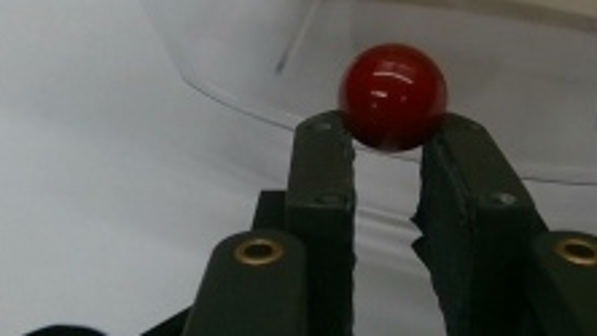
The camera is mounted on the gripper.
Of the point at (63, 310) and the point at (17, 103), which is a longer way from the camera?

point at (17, 103)

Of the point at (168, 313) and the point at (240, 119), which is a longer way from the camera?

point at (240, 119)

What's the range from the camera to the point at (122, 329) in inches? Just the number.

6

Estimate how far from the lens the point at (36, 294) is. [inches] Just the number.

6

